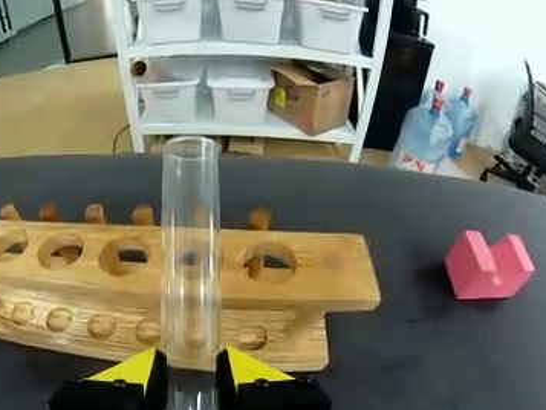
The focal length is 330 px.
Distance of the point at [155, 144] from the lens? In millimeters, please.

1561

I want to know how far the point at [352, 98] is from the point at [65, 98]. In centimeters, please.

209.2

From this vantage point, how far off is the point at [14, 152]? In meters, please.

1.540

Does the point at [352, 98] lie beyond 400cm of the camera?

No

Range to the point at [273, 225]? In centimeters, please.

26.2

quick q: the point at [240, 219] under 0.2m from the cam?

No

